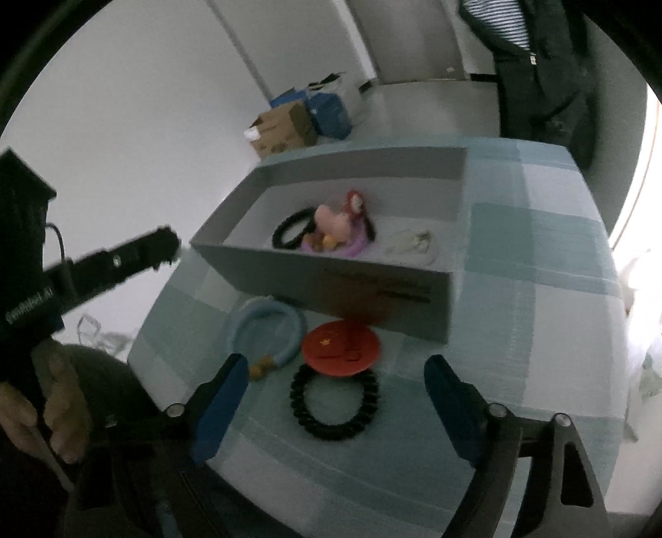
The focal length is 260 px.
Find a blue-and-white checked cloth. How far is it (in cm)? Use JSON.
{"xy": [538, 324], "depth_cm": 10.9}
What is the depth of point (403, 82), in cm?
175.5
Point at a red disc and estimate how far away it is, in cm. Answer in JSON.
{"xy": [341, 348], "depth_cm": 13.8}
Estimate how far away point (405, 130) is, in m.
1.139
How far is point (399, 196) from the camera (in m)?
0.174
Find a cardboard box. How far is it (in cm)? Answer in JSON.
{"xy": [284, 128], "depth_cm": 92.9}
